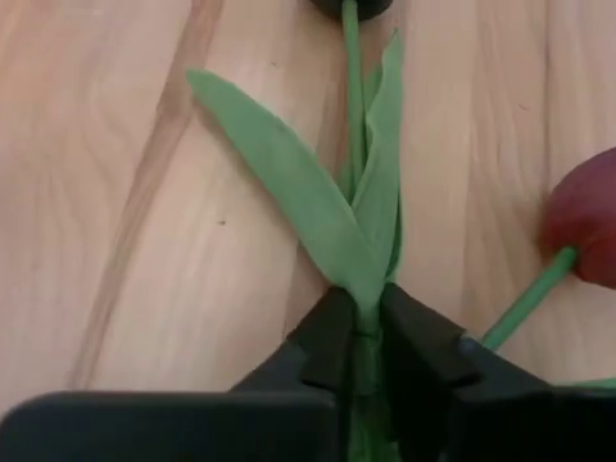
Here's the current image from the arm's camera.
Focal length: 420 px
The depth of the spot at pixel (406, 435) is 79 mm.
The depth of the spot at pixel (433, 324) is 78 mm.
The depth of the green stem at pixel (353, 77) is 121 mm.
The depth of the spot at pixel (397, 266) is 107 mm.
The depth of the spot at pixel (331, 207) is 106 mm.
